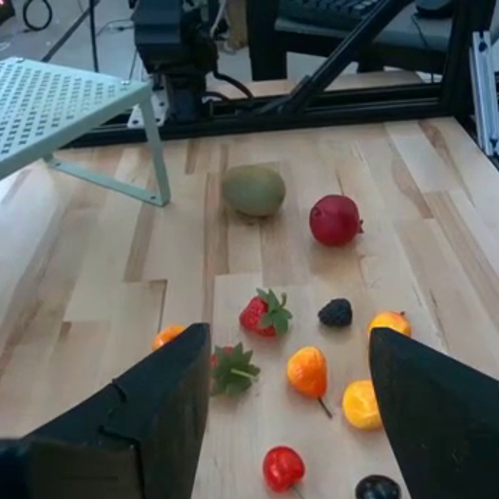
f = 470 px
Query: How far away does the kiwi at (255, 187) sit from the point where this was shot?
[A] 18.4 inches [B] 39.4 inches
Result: A
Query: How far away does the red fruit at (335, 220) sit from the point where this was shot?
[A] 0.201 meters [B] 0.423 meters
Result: B
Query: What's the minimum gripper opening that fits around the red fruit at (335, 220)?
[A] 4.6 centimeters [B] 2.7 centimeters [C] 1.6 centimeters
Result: A
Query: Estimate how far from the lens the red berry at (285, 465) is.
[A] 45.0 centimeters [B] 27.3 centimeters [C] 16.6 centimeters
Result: B
